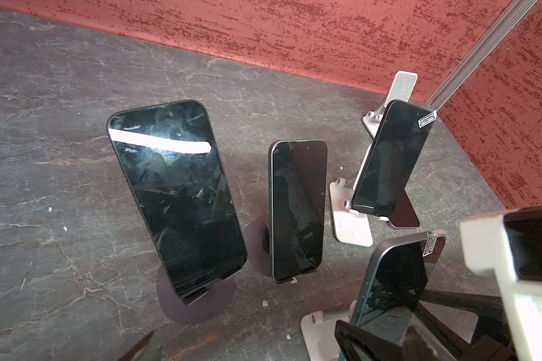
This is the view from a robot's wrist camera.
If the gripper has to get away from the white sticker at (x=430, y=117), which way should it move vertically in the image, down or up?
down

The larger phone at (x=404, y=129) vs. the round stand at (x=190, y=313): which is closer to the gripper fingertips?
round stand

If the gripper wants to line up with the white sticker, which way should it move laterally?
right

